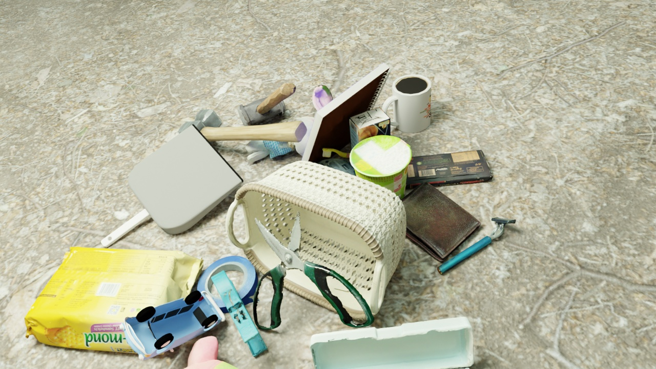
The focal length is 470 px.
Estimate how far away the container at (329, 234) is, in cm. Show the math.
Edge pixels: (234, 196), (398, 263)
Physical span: about 25.5 cm
Apparent span = sqrt((398 - 234)^2 + (263 - 196)^2) = 177 px
Depth = focal length * physical span / apparent span = 470 * 25.5 / 177 = 67.7 cm
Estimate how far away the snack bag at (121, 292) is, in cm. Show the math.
Edge pixels: (26, 336), (202, 260)
Physical span: about 29.0 cm
Apparent span = sqrt((202 - 26)^2 + (336 - 260)^2) = 192 px
Depth = focal length * physical span / apparent span = 470 * 29.0 / 192 = 71.0 cm
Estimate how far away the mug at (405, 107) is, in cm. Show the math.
Edge pixels: (408, 74), (408, 133)
Physical span: about 11.5 cm
Apparent span = 133 - 74 = 59 px
Depth = focal length * physical span / apparent span = 470 * 11.5 / 59 = 91.6 cm
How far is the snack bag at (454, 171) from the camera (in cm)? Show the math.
Edge pixels: (406, 173), (488, 165)
Physical span: about 14.6 cm
Apparent span = sqrt((488 - 406)^2 + (173 - 165)^2) = 82 px
Depth = focal length * physical span / apparent span = 470 * 14.6 / 82 = 83.7 cm
